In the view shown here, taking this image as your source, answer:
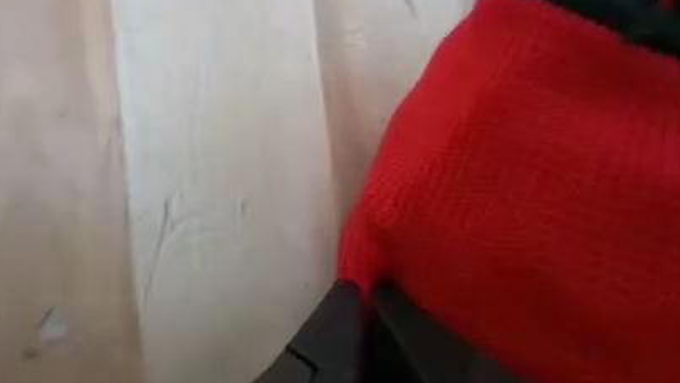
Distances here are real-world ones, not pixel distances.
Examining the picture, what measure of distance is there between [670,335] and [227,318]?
8.4 centimetres

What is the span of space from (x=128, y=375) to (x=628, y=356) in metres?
0.09

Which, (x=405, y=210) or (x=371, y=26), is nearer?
(x=405, y=210)

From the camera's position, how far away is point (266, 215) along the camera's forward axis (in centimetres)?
12.7

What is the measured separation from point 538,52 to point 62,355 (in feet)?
0.35

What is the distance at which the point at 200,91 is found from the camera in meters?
0.12

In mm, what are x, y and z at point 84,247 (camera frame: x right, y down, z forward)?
(-51, 11, 106)

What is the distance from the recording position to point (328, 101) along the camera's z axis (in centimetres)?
13.9

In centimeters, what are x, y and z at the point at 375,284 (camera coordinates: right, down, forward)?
(0.6, 1.7, 10.2)

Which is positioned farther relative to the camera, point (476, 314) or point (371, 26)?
point (371, 26)

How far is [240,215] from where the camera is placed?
124 mm

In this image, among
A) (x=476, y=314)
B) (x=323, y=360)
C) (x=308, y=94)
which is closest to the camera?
(x=323, y=360)

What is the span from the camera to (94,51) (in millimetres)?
111

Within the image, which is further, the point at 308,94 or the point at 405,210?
the point at 308,94

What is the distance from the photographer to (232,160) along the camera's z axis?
0.12m

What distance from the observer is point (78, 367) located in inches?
4.03

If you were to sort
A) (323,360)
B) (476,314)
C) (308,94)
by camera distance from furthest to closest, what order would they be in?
1. (308,94)
2. (476,314)
3. (323,360)

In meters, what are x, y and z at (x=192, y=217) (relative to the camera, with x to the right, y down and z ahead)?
(-0.033, 0.006, 0.118)

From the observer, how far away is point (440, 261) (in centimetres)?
9.8

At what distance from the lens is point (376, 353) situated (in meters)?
0.09
